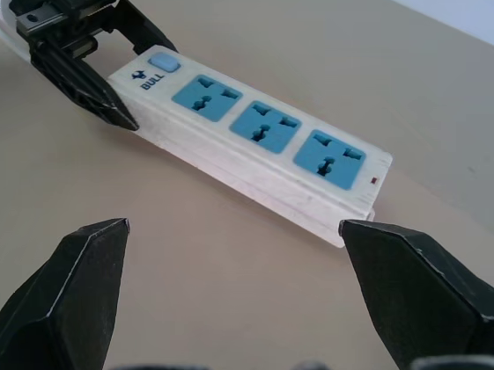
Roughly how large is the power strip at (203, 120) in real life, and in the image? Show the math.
Physical size: about 19.1 cm
Edges: (112, 75), (373, 205)
Size in pixels = sqrt((373 - 112)^2 + (205 - 75)^2) = 292 px
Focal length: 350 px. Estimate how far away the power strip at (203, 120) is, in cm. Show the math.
Distance = focal length * physical size / size in pixels = 350 * 19.1 / 292 = 22.9 cm
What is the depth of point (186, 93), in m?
0.242
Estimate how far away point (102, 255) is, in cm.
8.1
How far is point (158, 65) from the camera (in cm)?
25.5
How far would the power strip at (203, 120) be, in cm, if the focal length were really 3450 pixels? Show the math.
Distance = focal length * physical size / size in pixels = 3450 * 19.1 / 292 = 225.7 cm
